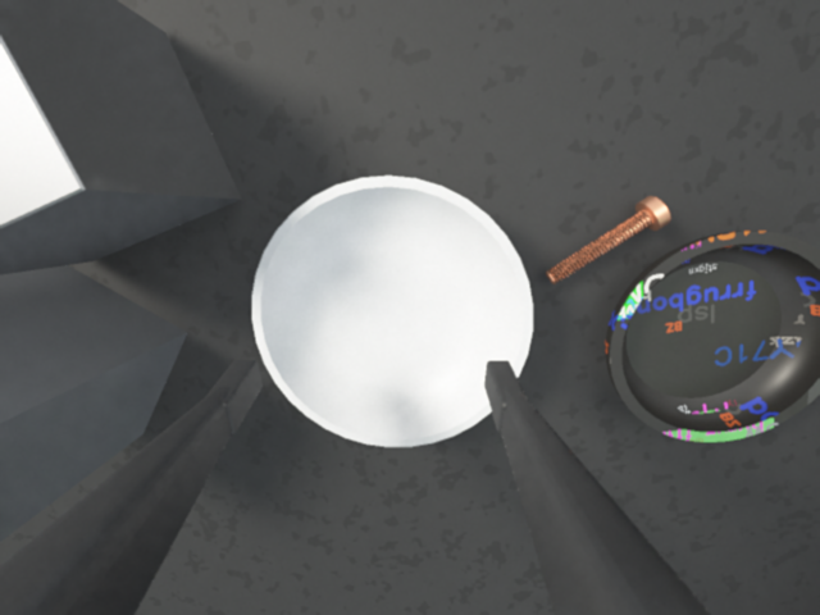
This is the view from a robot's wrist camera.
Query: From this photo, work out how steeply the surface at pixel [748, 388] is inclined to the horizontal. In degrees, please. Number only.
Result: 36
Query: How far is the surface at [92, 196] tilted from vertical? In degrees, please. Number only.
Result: 0
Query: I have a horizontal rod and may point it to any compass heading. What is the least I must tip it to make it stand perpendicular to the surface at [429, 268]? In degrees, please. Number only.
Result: 90
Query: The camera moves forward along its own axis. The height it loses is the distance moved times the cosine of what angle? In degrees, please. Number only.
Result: 16
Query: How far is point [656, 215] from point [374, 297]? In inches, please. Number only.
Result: 4.0
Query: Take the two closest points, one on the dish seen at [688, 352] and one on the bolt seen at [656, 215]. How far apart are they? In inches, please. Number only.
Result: 0.3
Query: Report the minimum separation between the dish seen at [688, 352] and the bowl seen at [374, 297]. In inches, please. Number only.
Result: 1.2
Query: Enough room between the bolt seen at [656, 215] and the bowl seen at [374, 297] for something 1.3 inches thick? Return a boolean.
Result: False
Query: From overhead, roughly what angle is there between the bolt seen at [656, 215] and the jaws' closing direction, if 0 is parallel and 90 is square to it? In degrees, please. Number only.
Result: 36
